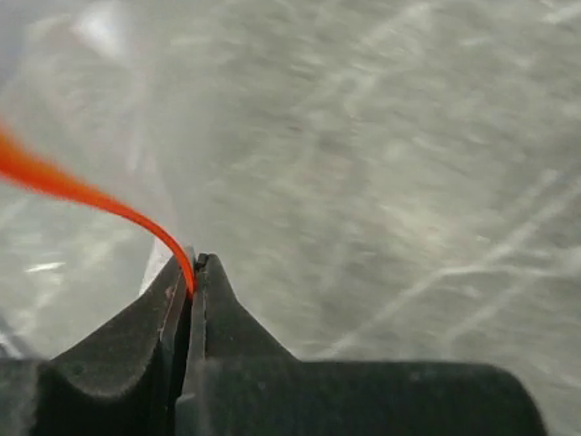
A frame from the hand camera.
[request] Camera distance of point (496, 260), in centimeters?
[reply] 32 cm, roughly.
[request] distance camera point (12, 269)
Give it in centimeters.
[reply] Estimated at 42 cm.
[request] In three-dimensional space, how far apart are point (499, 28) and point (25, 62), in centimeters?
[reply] Somewhere around 35 cm.
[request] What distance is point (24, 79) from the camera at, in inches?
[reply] Depth: 17 in.
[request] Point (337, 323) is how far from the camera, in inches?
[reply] Approximately 14 in.
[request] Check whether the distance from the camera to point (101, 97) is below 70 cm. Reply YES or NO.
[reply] YES
